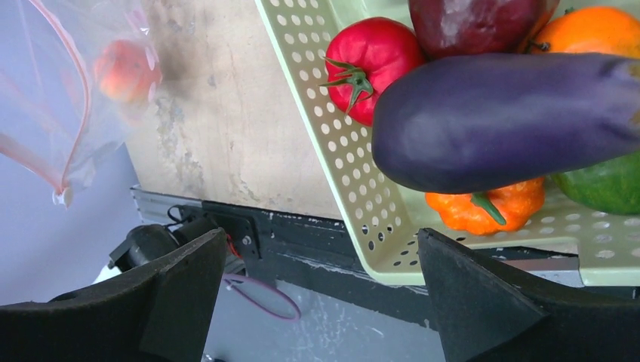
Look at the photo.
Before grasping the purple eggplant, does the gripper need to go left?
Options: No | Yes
No

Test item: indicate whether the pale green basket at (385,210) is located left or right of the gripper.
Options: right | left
right

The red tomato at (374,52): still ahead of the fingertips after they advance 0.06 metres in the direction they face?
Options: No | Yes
Yes

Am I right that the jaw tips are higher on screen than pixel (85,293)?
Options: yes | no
yes

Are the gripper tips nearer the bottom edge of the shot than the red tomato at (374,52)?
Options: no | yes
yes

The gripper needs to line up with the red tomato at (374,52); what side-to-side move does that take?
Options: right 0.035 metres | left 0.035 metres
right 0.035 metres

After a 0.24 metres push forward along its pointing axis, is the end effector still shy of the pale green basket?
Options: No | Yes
No

